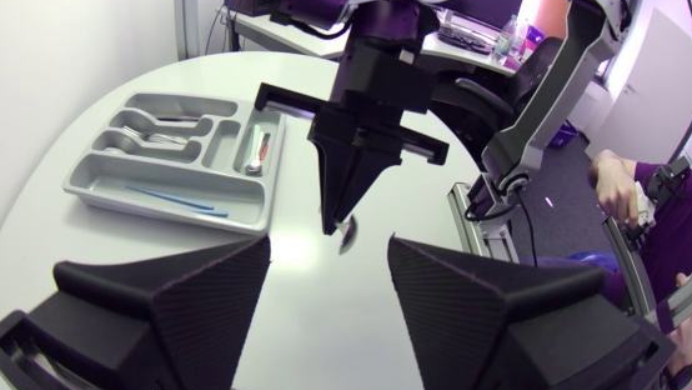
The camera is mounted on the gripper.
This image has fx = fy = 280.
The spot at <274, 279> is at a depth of 35 cm.
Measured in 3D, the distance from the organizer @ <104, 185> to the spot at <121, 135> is 10 cm.
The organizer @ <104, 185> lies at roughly 36 cm from the camera.
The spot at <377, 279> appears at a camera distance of 37 cm.
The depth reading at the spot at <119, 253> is 30 cm.
